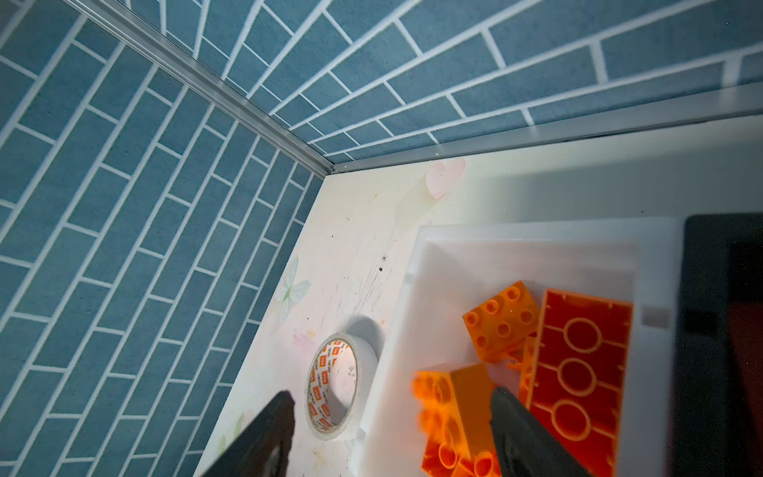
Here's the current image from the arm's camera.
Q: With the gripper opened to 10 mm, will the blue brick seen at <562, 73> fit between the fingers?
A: no
